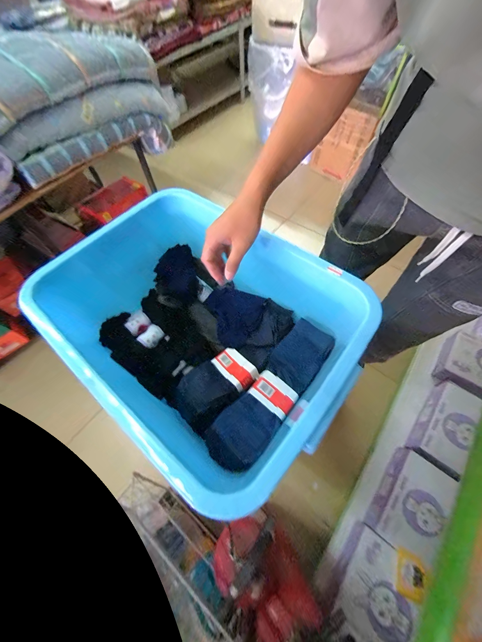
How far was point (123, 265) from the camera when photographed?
1.691 feet

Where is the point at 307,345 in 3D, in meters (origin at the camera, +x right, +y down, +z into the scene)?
(0.133, 0.049, 0.480)

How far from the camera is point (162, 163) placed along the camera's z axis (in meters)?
1.752

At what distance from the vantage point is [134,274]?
0.542m

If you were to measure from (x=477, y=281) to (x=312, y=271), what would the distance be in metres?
0.246

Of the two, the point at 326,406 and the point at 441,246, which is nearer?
the point at 326,406

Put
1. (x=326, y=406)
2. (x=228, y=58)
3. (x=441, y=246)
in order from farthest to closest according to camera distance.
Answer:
(x=228, y=58) > (x=441, y=246) > (x=326, y=406)

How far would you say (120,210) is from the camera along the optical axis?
1328mm

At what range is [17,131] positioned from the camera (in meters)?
0.738

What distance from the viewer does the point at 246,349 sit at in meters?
0.538

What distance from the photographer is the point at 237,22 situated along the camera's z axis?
1.874 meters

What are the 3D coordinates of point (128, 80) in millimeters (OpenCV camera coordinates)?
(-429, -917, 914)

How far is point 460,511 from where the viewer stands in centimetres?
44.5

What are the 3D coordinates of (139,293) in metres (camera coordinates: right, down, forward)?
(-0.241, -0.065, 0.568)

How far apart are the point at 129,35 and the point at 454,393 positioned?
2.488 meters

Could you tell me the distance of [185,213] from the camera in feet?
1.825

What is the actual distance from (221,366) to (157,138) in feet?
3.745

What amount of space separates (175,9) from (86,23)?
0.594 metres

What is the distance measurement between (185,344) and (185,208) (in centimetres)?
31.5

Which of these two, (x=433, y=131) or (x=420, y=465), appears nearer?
(x=433, y=131)

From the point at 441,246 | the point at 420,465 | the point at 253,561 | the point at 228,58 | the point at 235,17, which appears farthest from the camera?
the point at 228,58

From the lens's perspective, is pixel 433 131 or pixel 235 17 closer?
pixel 433 131

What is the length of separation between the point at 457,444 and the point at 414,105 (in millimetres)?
837
